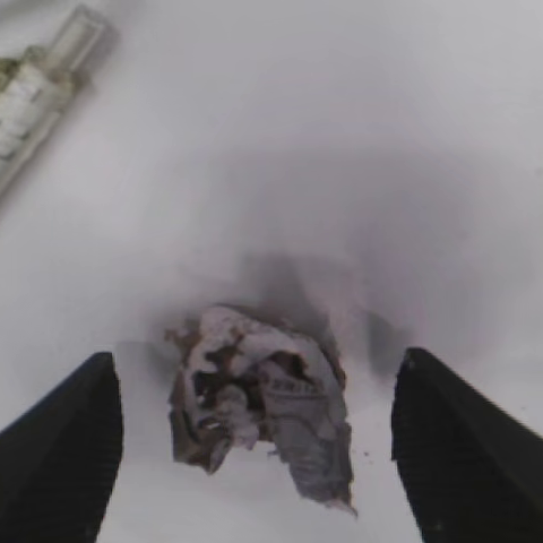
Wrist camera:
> How far are the gripper fingertips from the crumpled paper scrap located at 257,412? Reply in plain English.
Right now, the crumpled paper scrap located at 257,412 is 1.3cm from the gripper tips.
